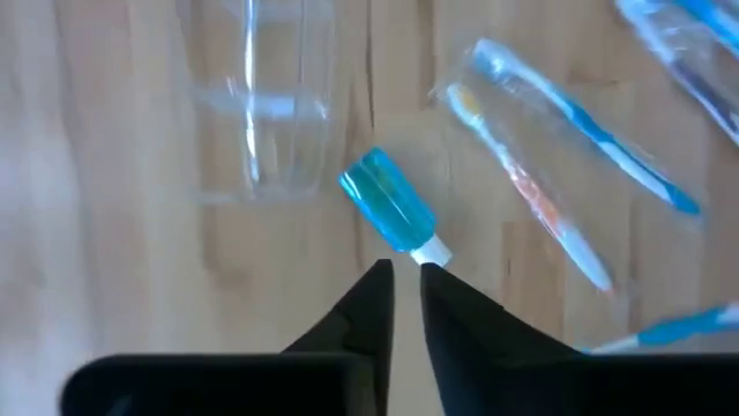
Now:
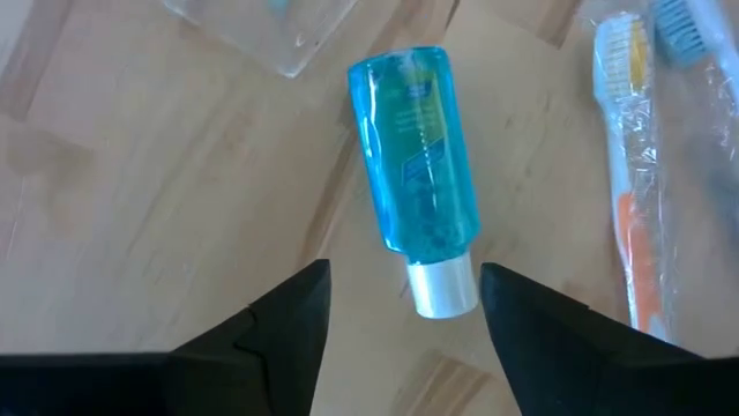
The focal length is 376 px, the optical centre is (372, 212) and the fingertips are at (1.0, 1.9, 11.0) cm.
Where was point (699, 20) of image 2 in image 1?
[494, 61]
